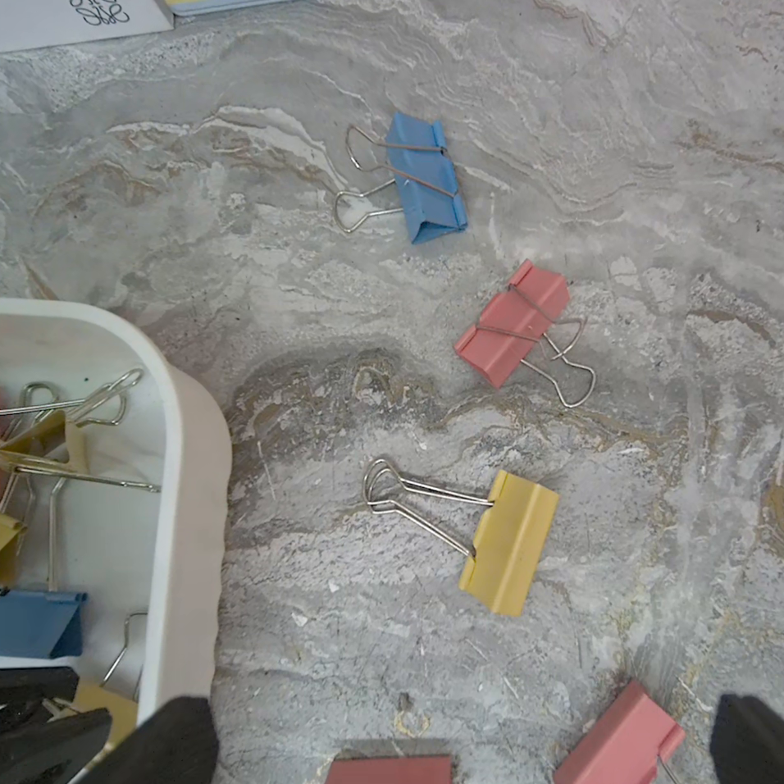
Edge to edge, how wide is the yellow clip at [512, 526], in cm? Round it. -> Looks like 3 centimetres.
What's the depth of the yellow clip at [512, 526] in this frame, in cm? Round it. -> Roughly 22 centimetres from the viewpoint.
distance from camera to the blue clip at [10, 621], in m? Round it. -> 0.23 metres, roughly.
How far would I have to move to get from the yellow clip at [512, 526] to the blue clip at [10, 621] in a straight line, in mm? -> About 214 millimetres.
